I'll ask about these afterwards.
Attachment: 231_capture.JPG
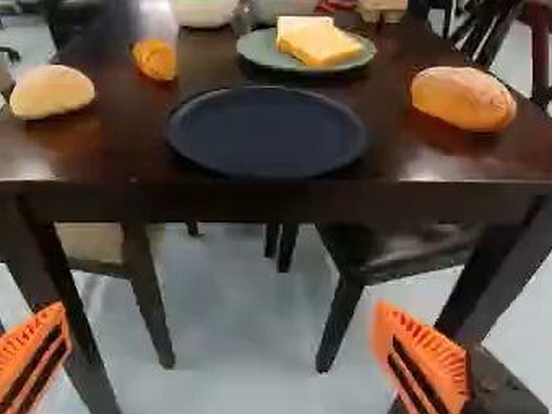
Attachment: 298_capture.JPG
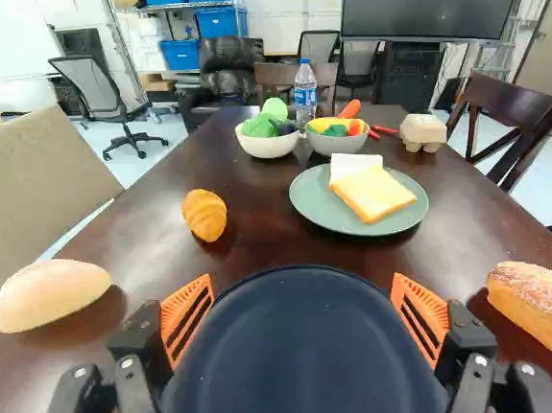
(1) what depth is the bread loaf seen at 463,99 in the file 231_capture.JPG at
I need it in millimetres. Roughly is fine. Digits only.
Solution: 488
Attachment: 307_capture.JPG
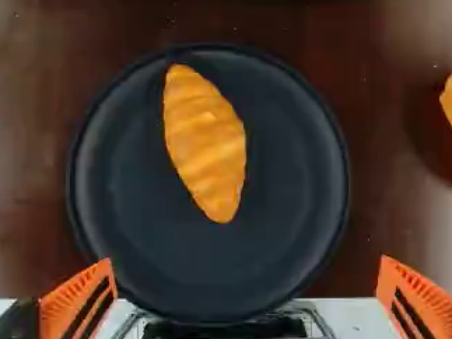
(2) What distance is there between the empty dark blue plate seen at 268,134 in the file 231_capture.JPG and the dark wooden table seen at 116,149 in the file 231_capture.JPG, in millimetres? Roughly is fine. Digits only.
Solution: 191
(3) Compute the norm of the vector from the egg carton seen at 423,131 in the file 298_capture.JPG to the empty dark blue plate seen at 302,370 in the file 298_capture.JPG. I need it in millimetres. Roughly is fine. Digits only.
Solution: 624
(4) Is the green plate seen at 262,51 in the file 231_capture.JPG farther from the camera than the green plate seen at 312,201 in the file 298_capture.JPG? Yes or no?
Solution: Yes.
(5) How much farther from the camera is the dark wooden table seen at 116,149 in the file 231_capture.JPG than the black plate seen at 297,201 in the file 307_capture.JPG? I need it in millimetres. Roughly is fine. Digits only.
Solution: 150
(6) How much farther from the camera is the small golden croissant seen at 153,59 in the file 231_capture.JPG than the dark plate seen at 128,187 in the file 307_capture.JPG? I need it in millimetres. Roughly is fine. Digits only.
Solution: 317
